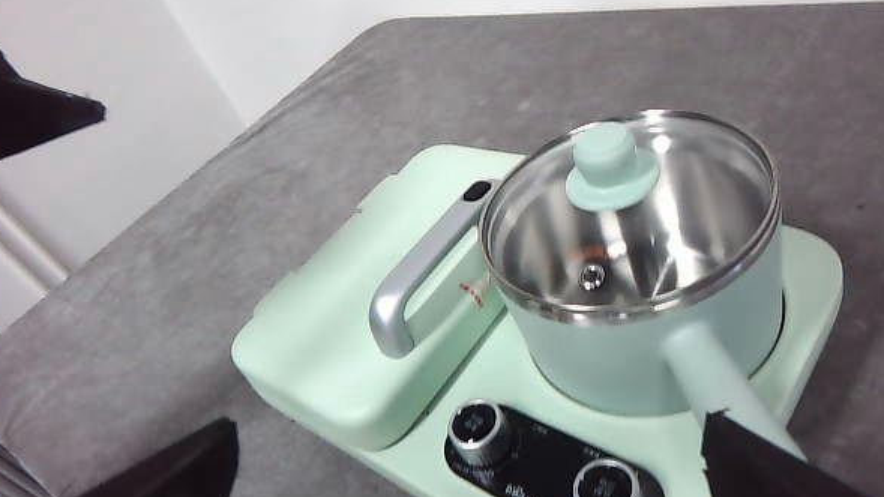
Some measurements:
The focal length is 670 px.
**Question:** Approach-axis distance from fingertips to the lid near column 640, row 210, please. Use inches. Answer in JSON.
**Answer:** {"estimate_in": 9.3}

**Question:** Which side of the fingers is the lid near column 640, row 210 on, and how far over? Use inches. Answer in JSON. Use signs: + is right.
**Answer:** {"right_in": 3.5}

